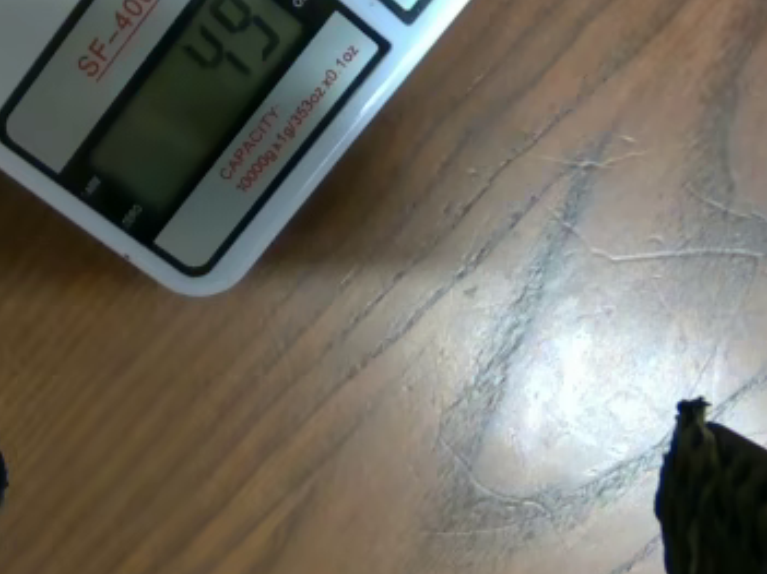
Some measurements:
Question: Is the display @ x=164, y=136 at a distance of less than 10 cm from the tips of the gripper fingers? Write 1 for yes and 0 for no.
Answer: 1

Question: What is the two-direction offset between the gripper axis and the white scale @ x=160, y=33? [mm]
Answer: 36 mm left, 40 mm up

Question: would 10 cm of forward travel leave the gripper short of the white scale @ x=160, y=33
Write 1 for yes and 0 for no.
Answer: 0

